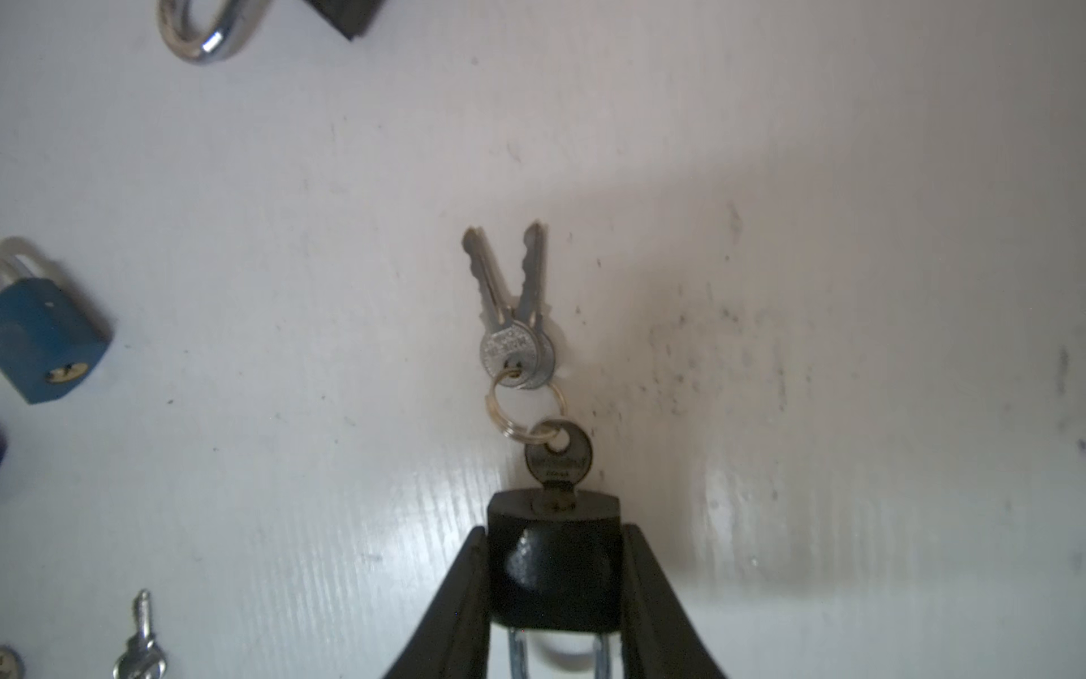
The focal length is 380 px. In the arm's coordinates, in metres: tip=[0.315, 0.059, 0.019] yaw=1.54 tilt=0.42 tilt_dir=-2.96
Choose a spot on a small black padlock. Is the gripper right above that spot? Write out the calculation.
Small black padlock: pixel (552, 573)
Going straight down, the gripper lands at: (552, 547)
Error right in the image ≈ 0.001 m
Error up in the image ≈ -0.002 m
Image right, in the arm's axes = (cos(yaw), sin(yaw)) = (cos(1.54), sin(1.54)) = (0.031, 1.000)
Image up, in the arm's axes = (-sin(yaw), cos(yaw)) = (-1.000, 0.031)
Move = error right × image right + error up × image up = 0.001 × (0.031, 1.000) + (-0.002) × (-1.000, 0.031) = (0.002, 0.001) m
New position = tip + move = (0.315, 0.059) + (0.002, 0.001) = (0.317, 0.060) m
Length of the move = √(0.002² + 0.001²) = 0.002 m
Lined up (within 0.02 m)? 0.002 < 0.02, so yes
